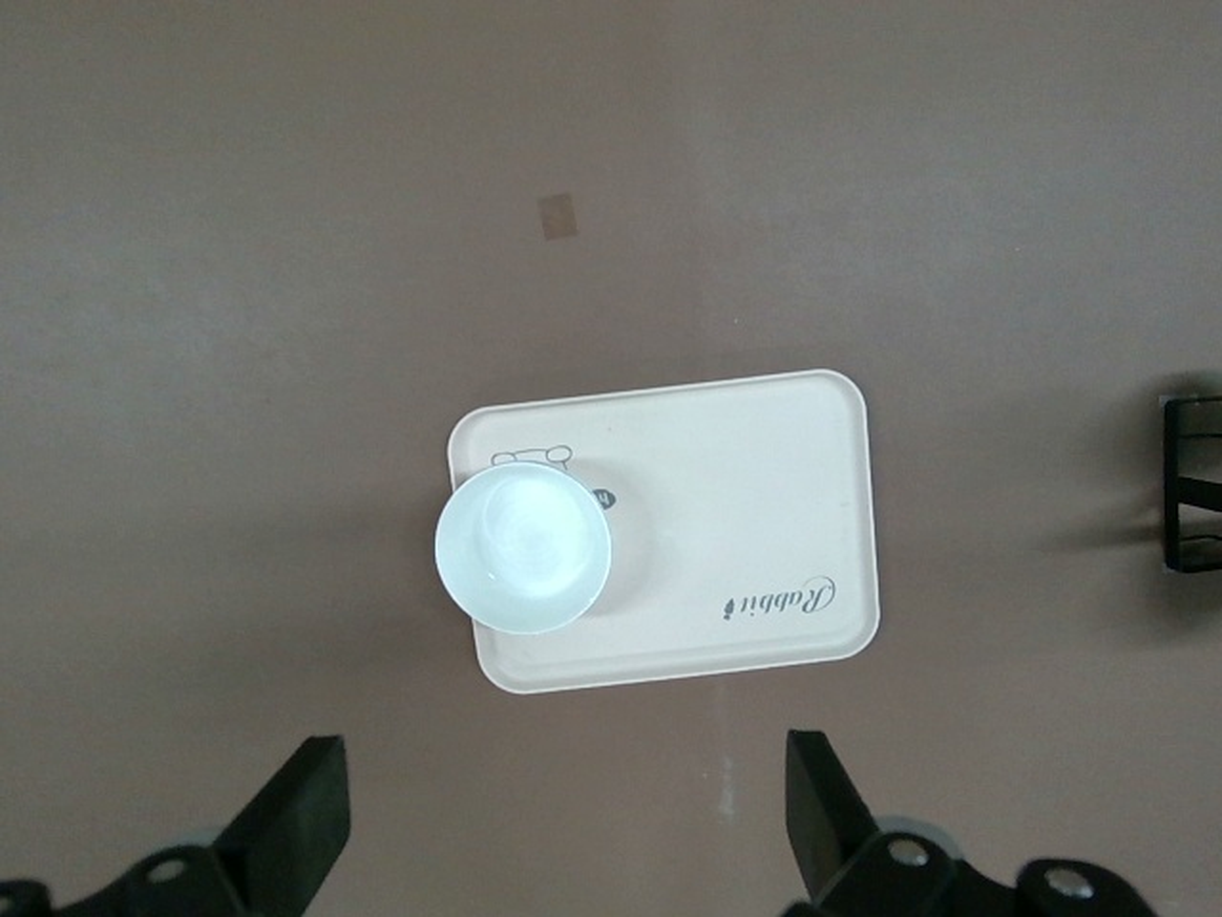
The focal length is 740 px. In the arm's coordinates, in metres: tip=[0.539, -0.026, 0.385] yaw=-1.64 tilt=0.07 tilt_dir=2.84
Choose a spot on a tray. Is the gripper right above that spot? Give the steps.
Tray: at (732, 486)
Spot straight below the gripper: (611, 471)
Error right in the picture ≈ 0.089 m
Error up in the picture ≈ -0.013 m
Picture right, in the arm's axes = (cos(yaw), sin(yaw)) = (cos(-1.64), sin(-1.64)) = (-0.069, -0.998)
Picture up, in the arm's axes = (-sin(yaw), cos(yaw)) = (0.998, -0.069)
Move = error right × picture right + error up × picture up = 0.089 × (-0.069, -0.998) + (-0.013) × (0.998, -0.069) = (-0.019, -0.088) m
Target = tip + move = (0.539, -0.026) + (-0.019, -0.088) = (0.520, -0.114) m
Length of the move = √((-0.019)² + (-0.088)²) = 0.090 m
Lined up (within 0.02 m)? 0.090 ≥ 0.02, so no
